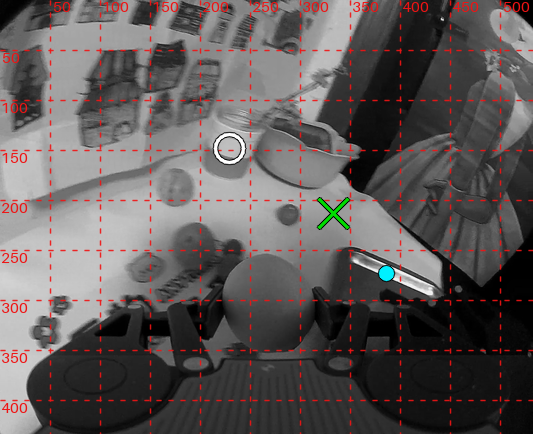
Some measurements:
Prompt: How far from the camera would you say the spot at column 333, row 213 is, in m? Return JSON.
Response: {"result_m": 0.434}

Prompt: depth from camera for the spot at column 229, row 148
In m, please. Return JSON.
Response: {"result_m": 0.358}

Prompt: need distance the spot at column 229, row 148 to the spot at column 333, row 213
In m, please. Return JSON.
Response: {"result_m": 0.212}

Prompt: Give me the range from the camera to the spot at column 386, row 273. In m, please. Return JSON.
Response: {"result_m": 0.342}

